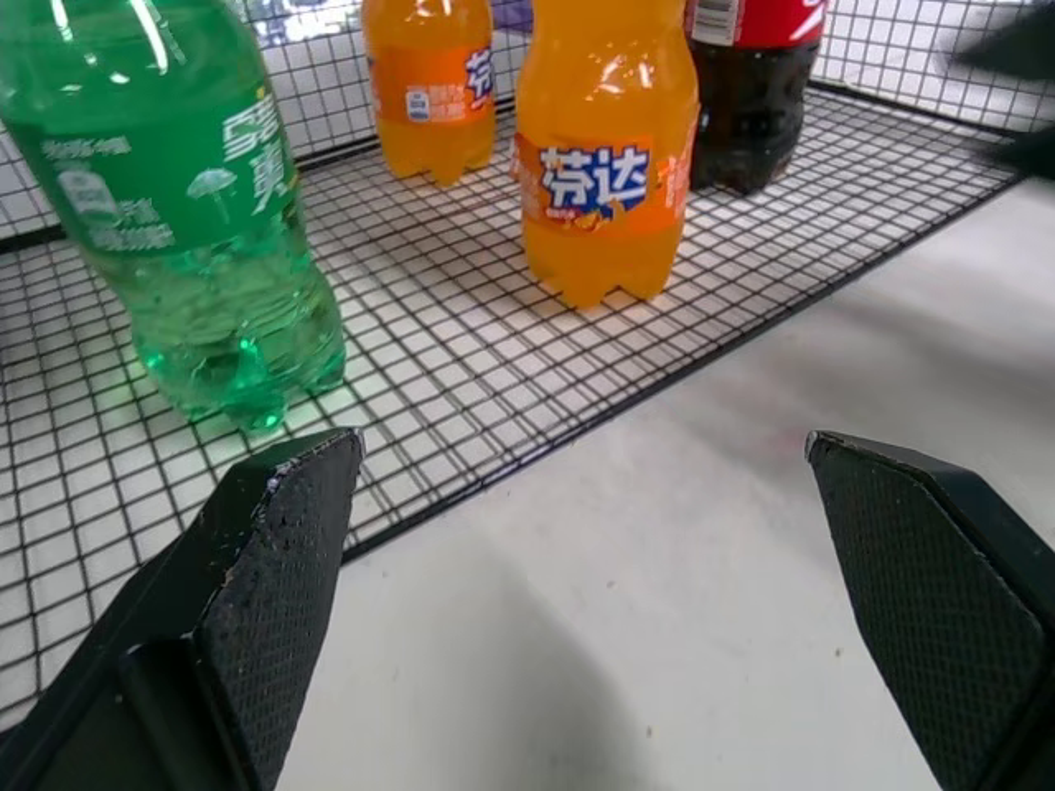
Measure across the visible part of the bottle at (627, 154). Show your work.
Physical span ≈ 6.0 cm
Edge pixels: (516, 154), (691, 154)
Span in pixels = 691 − 516 = 175 px
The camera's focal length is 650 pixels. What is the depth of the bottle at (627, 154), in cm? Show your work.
Depth = focal length × physical span / span in pixels = 650 × 6.0 / 175 = 22.3 cm
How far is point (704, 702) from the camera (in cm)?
13.8
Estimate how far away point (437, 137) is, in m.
0.32
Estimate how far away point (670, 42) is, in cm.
20.1
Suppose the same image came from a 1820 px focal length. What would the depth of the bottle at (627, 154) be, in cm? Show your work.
Depth = focal length × physical span / span in pixels = 1820 × 6.0 / 175 = 62.4 cm
